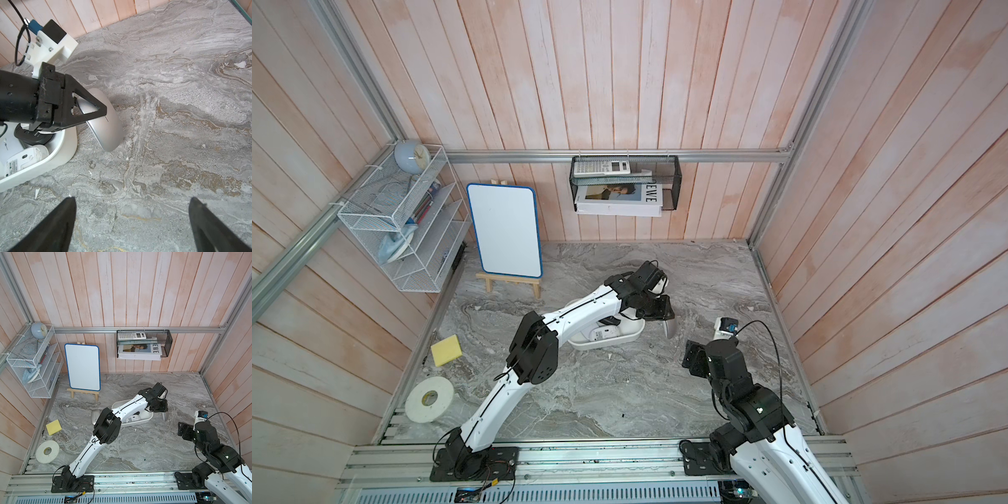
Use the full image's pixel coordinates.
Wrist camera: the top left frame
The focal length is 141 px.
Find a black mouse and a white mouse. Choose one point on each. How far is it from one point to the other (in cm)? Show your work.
Black mouse: pixel (34, 135), depth: about 33.0 cm
White mouse: pixel (26, 159), depth: about 30.3 cm
Offset in the image plane: about 4.5 cm
Depth offset = 33.0 - 30.3 = 2.7 cm
Straight-line distance = sqrt(offset in the image plane^2 + depth offset^2) = sqrt(4.5^2 + 2.7^2) = 5.2 cm
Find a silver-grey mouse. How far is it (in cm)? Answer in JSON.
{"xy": [107, 126], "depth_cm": 24.8}
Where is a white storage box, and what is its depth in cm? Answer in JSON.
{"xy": [15, 177], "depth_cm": 26.0}
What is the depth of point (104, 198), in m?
0.26
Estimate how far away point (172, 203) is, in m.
0.23
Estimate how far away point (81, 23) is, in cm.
49.6
